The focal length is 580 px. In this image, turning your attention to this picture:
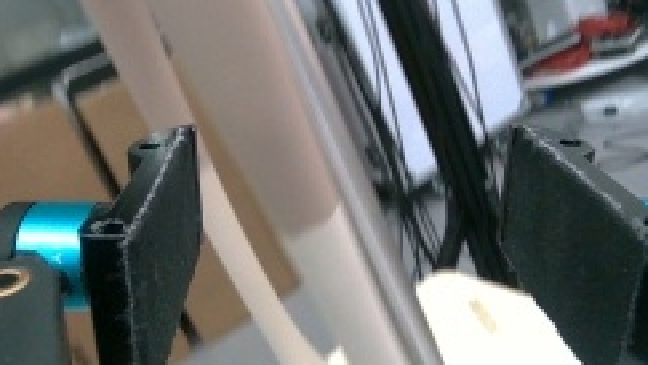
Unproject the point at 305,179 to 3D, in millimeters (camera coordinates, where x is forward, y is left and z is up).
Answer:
(162, 5, 1)

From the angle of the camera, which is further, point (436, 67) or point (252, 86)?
point (436, 67)

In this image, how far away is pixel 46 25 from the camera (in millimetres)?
2362

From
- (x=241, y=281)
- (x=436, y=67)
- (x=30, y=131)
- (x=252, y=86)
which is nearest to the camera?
(x=252, y=86)

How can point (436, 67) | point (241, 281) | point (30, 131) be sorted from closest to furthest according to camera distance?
point (241, 281)
point (436, 67)
point (30, 131)

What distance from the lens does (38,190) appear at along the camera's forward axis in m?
1.613

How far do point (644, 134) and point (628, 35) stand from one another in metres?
0.666

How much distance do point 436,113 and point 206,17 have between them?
115.9 centimetres

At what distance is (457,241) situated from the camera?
138.0 centimetres

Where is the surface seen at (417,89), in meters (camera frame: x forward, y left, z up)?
(1.269, -0.202, 0.206)

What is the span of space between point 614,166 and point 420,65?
107.4 cm

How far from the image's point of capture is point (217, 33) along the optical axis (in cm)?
14.7

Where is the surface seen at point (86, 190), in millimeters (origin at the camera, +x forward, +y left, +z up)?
(1682, 703, -23)

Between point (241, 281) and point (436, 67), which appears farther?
point (436, 67)

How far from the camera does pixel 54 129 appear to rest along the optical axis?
1.620 m

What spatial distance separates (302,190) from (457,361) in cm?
36.6

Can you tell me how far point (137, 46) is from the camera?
190 millimetres

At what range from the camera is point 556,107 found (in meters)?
2.589

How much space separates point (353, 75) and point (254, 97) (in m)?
1.327

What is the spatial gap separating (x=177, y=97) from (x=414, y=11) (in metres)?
1.081

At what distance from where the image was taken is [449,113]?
1263 mm

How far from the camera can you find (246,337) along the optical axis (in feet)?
6.198

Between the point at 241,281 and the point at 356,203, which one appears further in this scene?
the point at 241,281
